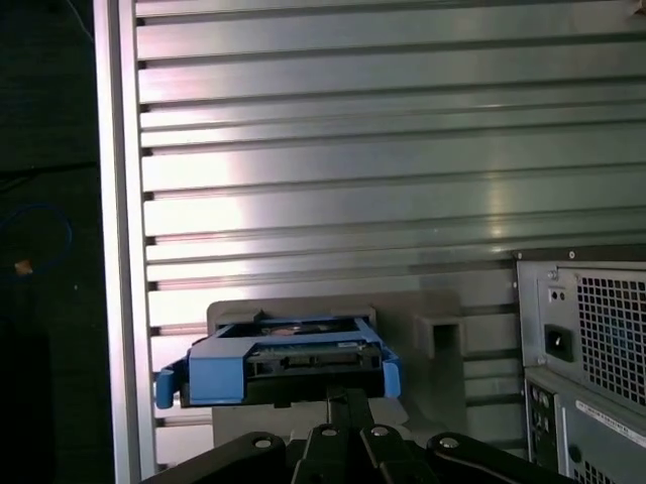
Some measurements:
[INFO] larger camera distance pixel x=33, y=278 or pixel x=568, y=18: pixel x=33, y=278
[INFO] foreground pick, pixel x=39, y=53 vs pixel x=479, y=270: pixel x=479, y=270
[INFO] straight-line distance pixel x=39, y=53 to pixel x=451, y=400: 147.0 cm
[INFO] distance camera to pixel x=146, y=137: 35.3 cm
